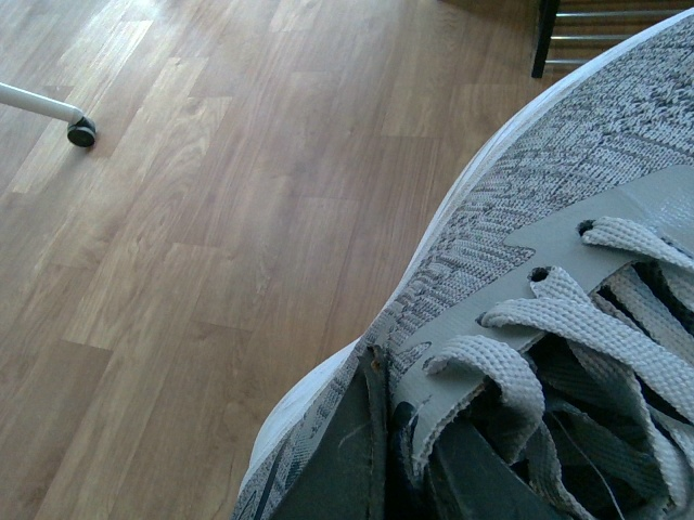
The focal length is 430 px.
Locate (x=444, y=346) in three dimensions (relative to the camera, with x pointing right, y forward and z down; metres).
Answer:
(0.017, 0.076, 0.014)

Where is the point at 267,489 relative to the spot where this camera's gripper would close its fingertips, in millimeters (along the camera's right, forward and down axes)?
(-28, 2, 32)

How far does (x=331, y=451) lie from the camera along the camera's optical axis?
64 mm

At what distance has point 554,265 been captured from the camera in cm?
7.8

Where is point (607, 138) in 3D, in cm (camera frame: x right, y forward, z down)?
(5.4, 9.0, -2.7)

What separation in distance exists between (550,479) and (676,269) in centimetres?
4.6

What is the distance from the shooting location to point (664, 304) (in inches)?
3.05

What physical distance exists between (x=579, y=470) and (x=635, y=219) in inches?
2.04

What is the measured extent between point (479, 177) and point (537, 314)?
0.054 meters

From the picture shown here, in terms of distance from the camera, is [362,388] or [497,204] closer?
[362,388]

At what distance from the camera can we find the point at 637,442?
0.081 metres

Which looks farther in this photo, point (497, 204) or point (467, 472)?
point (497, 204)

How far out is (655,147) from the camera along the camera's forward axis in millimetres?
83

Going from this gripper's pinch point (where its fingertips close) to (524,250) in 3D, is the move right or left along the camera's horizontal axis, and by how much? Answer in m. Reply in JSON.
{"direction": "right", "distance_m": 0.026}

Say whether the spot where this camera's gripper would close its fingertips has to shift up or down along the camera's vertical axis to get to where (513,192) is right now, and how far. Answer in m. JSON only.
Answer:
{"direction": "up", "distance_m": 0.038}

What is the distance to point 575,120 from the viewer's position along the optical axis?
99 millimetres

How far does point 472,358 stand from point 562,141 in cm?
5.9

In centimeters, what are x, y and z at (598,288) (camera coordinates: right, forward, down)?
(4.3, 7.4, 0.4)

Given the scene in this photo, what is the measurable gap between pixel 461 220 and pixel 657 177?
0.040m

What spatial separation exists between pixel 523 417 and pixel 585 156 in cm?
5.6

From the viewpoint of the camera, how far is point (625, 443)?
0.081 m

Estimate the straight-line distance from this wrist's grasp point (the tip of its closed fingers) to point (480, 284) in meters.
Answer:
0.030

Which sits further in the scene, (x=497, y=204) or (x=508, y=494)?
(x=497, y=204)

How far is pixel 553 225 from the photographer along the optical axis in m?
0.084

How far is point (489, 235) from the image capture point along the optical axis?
93mm
